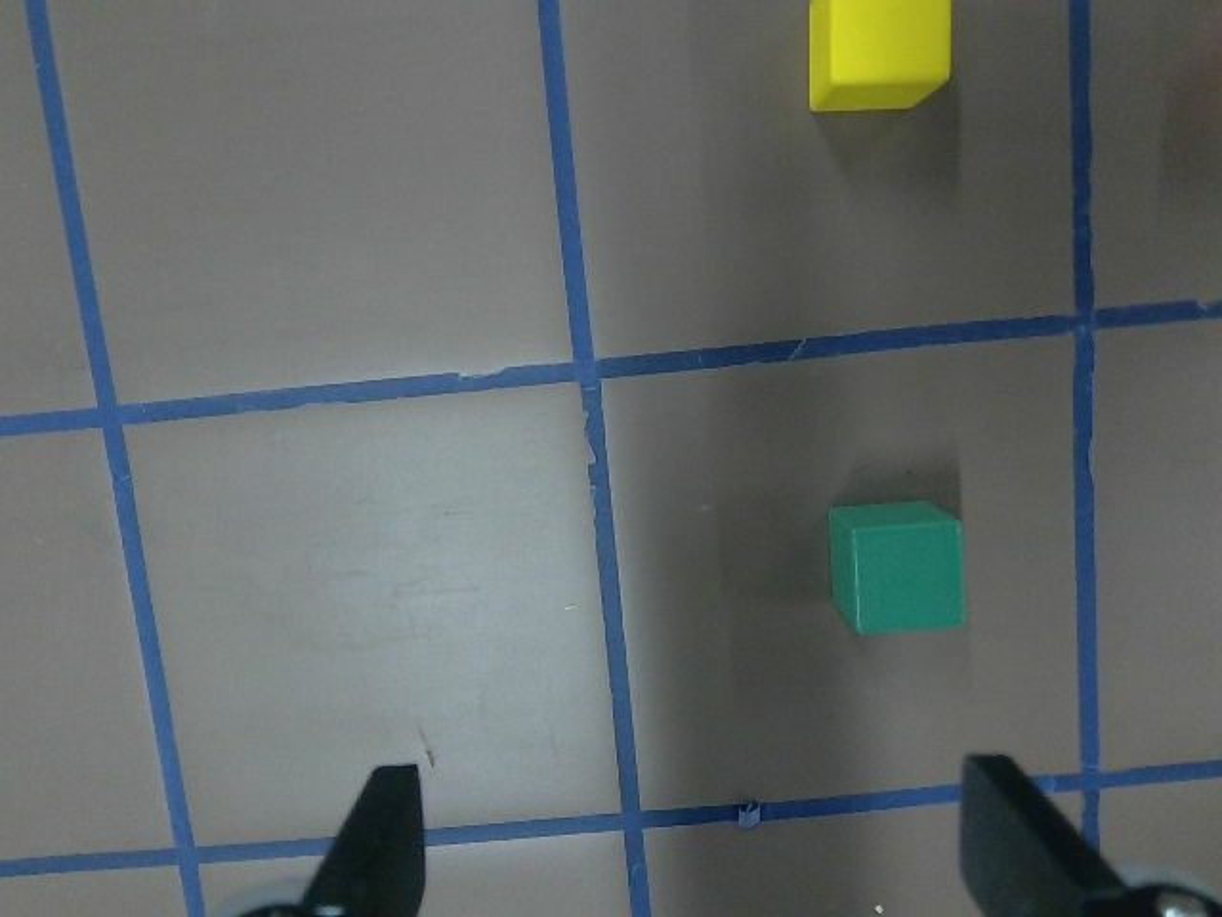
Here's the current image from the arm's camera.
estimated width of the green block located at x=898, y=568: 6.0 centimeters
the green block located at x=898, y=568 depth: 39.7 centimeters
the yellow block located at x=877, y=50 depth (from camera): 36.5 centimeters
